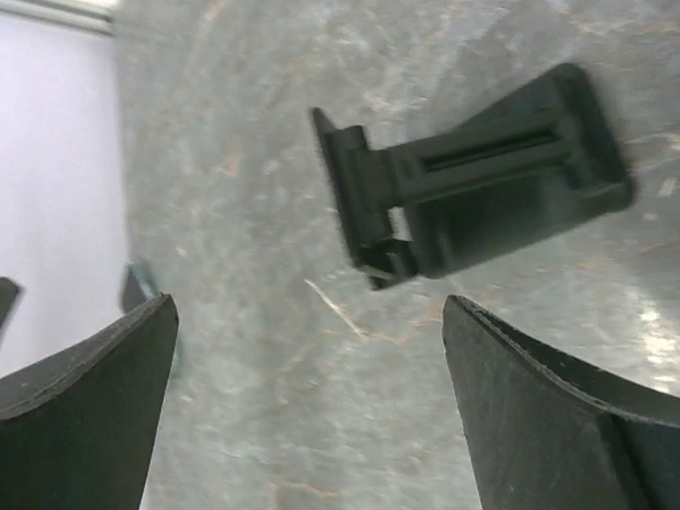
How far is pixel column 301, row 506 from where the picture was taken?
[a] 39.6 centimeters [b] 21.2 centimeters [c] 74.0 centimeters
[a] 39.6 centimeters
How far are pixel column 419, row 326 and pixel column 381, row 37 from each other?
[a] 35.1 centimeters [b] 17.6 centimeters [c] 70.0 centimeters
[b] 17.6 centimeters
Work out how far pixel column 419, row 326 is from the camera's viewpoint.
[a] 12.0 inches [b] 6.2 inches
[a] 12.0 inches
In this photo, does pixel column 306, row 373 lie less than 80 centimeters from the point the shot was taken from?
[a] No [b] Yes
[b] Yes
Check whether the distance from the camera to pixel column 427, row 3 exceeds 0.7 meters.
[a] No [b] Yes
[a] No
